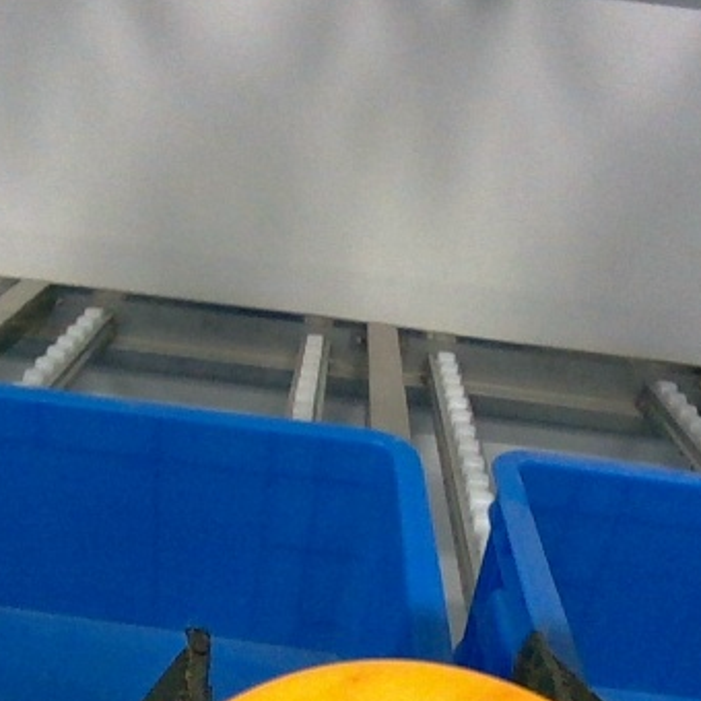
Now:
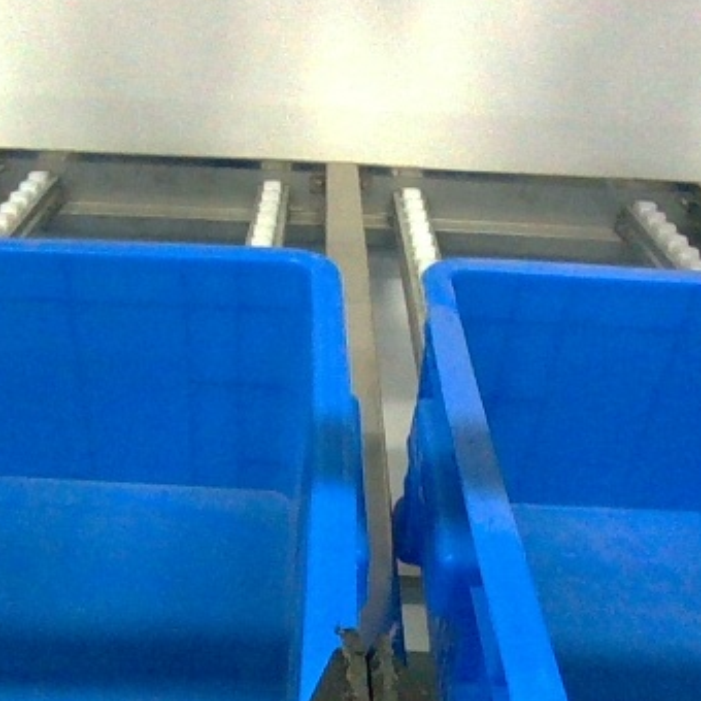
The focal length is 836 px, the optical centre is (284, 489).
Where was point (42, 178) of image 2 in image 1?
[97, 314]
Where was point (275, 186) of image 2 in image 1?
[317, 340]
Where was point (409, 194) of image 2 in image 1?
[444, 358]
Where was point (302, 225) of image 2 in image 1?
[339, 377]
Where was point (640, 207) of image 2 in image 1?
[661, 386]
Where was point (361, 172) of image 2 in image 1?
[400, 334]
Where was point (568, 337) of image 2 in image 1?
[623, 530]
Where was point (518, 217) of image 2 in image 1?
[544, 385]
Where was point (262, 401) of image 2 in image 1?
[327, 565]
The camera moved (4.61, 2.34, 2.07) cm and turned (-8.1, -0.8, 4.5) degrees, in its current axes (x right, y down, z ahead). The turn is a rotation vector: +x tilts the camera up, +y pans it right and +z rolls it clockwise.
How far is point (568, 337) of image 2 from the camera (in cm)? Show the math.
Match in image 1: (623, 530)
Lens distortion: small
With the camera's turn undone = (623, 530) rotated by (8.1, 0.8, -4.5) degrees = (636, 384)
Parallax in x = 636 - 568 = 68 px
Pixels from centre = 636 - 284 = 352 px
Depth = (focal length * move right - pixels from centre * move ahead) / parallax = (836 * 4.61 - 352 * 2.07) / 68 = (3853.96 - 728.64) / 68 = 3125.32 / 68 = 46.0 cm
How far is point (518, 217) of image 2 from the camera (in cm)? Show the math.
Match in image 1: (544, 385)
Lens distortion: small
With the camera's turn undone = (544, 385) rotated by (8.1, 0.8, -4.5) degrees = (551, 240)
Parallax in x = 551 - 518 = 33 px
Pixels from centre = 551 - 284 = 267 px
Depth = (focal length * move right - pixels from centre * move ahead) / parallax = (836 * 4.61 - 267 * 2.07) / 33 = (3853.96 - 552.69) / 33 = 3301.27 / 33 = 100.0 cm
